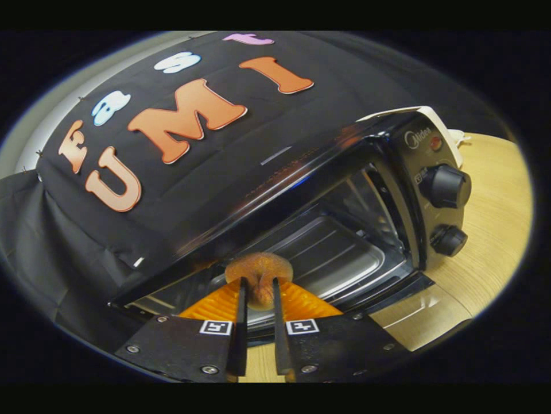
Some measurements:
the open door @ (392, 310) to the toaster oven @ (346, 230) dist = 12 centimetres
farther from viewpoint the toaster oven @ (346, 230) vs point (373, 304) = the toaster oven @ (346, 230)
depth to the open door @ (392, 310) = 14 centimetres
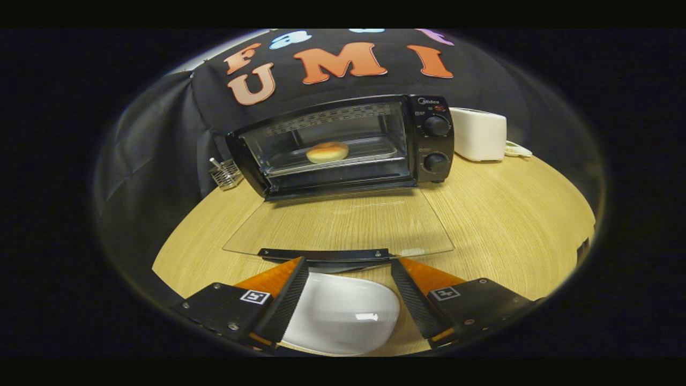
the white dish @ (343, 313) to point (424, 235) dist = 15 centimetres
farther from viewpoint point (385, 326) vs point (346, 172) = point (346, 172)
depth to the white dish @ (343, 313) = 13 centimetres
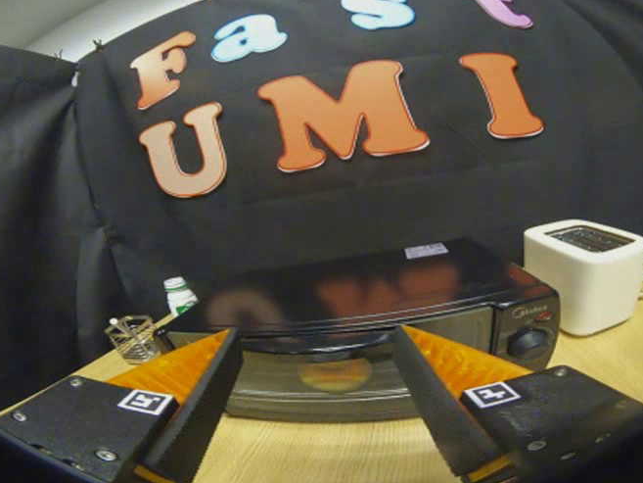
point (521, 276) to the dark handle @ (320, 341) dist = 19 centimetres
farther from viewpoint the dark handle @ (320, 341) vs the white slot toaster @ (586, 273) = the white slot toaster
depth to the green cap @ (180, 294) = 60 centimetres
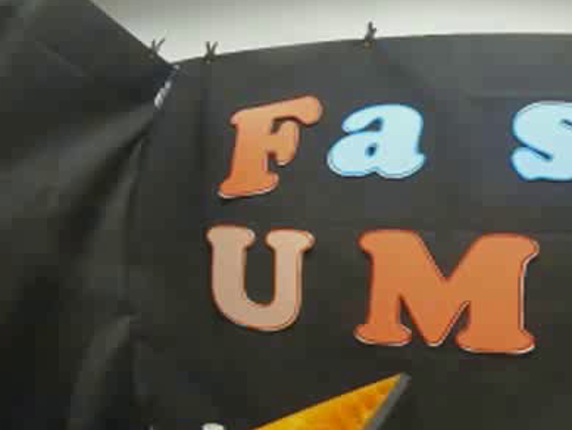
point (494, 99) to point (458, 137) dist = 13 centimetres
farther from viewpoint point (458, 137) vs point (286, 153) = point (286, 153)
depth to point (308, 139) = 118 centimetres
